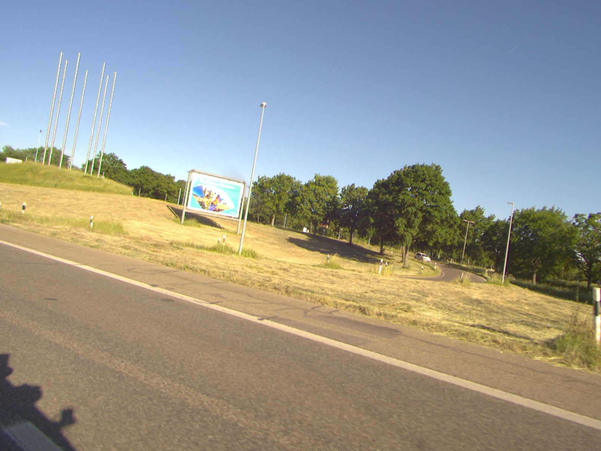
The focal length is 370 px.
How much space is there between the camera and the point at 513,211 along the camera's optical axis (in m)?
67.5

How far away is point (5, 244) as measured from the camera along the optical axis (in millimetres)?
11739

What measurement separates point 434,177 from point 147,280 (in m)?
44.5

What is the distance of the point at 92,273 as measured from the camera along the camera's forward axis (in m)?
8.59

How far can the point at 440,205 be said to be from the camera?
149 feet

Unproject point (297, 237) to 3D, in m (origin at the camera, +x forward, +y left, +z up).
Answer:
(79.86, 0.60, -2.47)

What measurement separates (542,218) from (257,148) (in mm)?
57517

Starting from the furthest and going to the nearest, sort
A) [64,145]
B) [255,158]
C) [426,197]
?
[64,145], [426,197], [255,158]

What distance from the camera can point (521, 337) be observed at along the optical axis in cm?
717

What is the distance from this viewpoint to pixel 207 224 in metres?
62.8

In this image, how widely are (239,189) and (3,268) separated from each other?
1987 inches

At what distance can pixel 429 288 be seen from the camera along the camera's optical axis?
22671 mm

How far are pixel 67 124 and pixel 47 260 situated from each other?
64.9m

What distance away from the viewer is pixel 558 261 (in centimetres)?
5203

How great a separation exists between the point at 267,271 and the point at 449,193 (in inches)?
1533

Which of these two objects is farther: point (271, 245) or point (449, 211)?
point (271, 245)

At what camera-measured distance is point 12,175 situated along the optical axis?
56421 millimetres

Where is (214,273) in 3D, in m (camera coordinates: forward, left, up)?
(10.72, 2.44, -1.31)

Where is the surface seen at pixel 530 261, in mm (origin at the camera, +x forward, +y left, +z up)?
(58248, -37726, -5635)

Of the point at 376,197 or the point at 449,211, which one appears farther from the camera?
the point at 376,197

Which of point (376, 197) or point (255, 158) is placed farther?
point (376, 197)

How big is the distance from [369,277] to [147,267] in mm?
14424

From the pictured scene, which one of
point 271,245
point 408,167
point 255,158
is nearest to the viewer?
point 255,158
